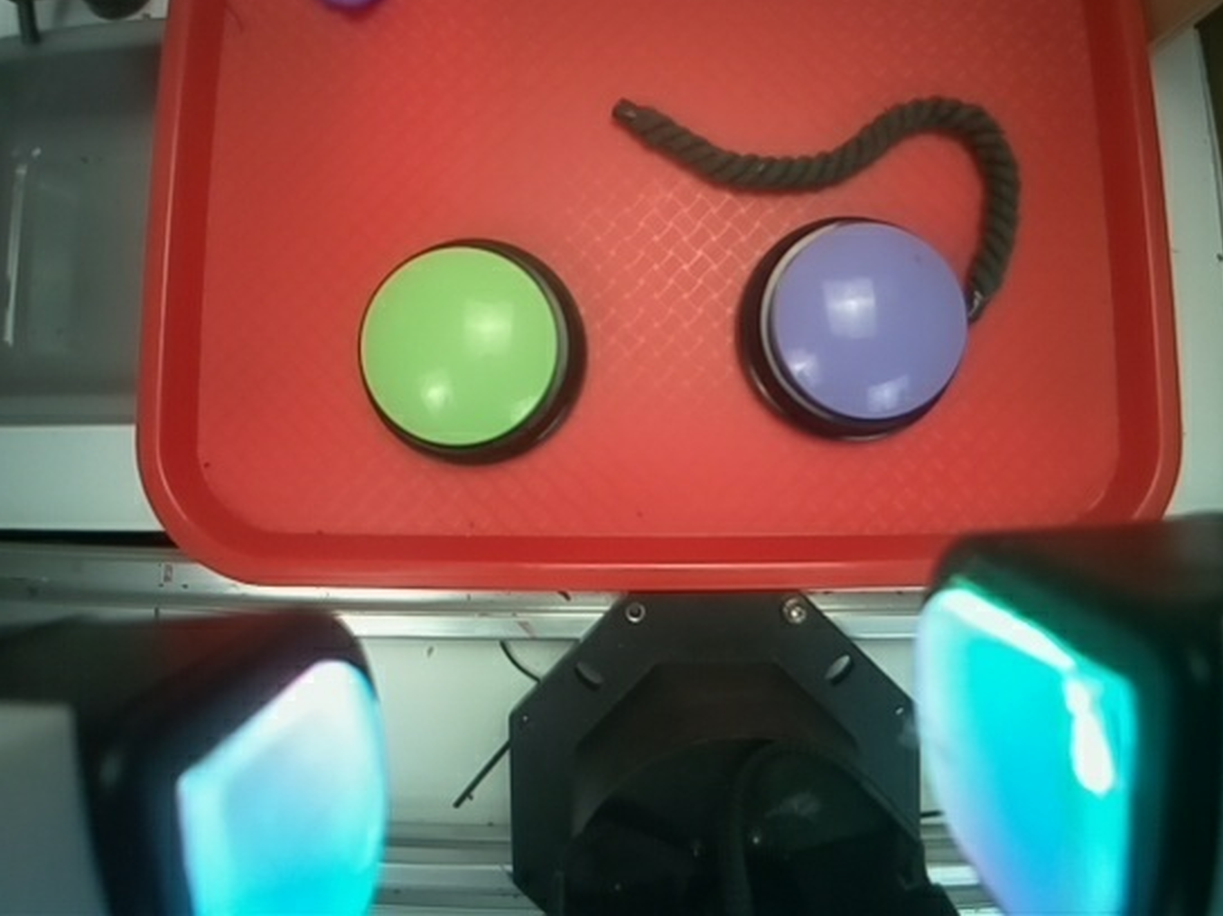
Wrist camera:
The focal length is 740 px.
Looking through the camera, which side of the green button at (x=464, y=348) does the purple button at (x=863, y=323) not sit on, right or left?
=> left
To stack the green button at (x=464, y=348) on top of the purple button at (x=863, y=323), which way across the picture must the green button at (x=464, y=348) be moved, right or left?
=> right
